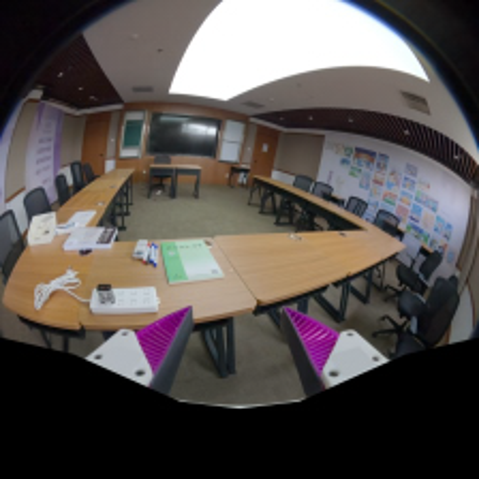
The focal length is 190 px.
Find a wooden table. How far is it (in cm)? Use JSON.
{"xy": [257, 257], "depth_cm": 87.1}
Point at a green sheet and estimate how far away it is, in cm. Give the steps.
Position in the image: (191, 261)
Opposite edges: (164, 263), (211, 258)
Apparent size = √((211 - 164)² + (263 - 258)²) = 47 px
Physical size ≈ 19.5 cm
Depth = focal length · physical size / apparent size = 190 · 19.5 / 47 = 78.8 cm
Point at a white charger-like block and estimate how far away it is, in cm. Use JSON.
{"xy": [125, 300], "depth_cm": 44.7}
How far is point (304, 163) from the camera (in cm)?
581.6
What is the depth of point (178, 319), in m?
0.122
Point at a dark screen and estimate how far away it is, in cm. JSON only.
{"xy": [182, 133], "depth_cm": 500.1}
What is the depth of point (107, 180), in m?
1.927
